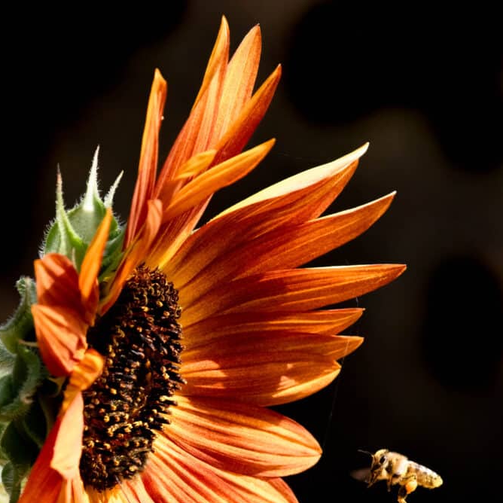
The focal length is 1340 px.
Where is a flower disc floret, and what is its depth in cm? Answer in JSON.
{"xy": [131, 380], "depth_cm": 23.4}
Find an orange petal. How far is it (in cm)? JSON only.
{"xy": [293, 291], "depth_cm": 23.2}
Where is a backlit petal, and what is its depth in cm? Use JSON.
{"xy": [242, 438], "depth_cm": 24.5}
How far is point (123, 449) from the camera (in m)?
0.240
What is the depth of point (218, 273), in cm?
23.8
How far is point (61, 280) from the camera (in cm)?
18.5
